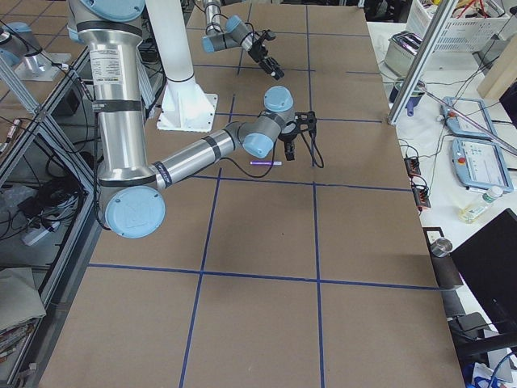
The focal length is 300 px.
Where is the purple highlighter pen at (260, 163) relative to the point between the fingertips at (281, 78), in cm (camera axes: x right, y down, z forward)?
-9.5, 39.1, -5.4
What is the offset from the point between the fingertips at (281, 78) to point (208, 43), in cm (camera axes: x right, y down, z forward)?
-33.8, -17.4, 3.6
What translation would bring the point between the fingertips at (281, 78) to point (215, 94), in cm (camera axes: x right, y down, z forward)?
-32.9, 0.6, 21.0
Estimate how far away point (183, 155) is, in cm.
82.6
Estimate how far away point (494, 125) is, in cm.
156.0
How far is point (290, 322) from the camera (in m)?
0.93
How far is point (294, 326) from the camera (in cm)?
92.7
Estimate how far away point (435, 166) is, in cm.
142.1
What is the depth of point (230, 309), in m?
0.95
